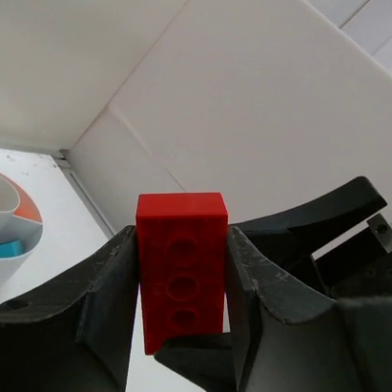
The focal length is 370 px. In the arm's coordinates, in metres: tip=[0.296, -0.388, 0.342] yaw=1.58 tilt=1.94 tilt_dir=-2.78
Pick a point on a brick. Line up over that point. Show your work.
Brick: pixel (181, 268)
Going straight down, the gripper lands at: (180, 234)
Error right in the image ≈ 0.004 m
Error up in the image ≈ -0.017 m
Image right, in the arm's axes = (cos(yaw), sin(yaw)) = (cos(1.58), sin(1.58)) = (-0.009, 1.000)
Image up, in the arm's axes = (-sin(yaw), cos(yaw)) = (-1.000, -0.009)
Move = error right · image right + error up · image up = 0.004 · (-0.009, 1.000) + (-0.017) · (-1.000, -0.009) = (0.017, 0.004) m
New position = tip + move = (0.296, -0.388) + (0.017, 0.004) = (0.313, -0.384) m
Distance to move = √(0.017² + 0.004²) = 0.017 m
Lined up before moving (within 0.02 m)? 0.017 < 0.02, so yes
